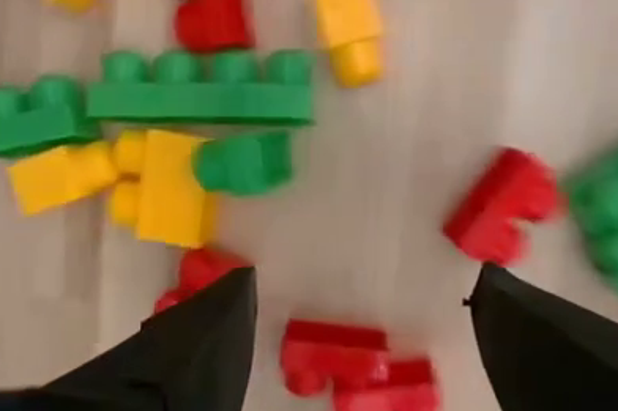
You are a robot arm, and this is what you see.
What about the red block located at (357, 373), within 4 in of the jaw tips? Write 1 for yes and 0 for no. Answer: 0
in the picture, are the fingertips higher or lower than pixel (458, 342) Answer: higher
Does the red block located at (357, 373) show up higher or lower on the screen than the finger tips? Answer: lower
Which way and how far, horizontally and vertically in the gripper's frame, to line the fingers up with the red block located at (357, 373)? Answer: right: 0.4 in, down: 5.4 in
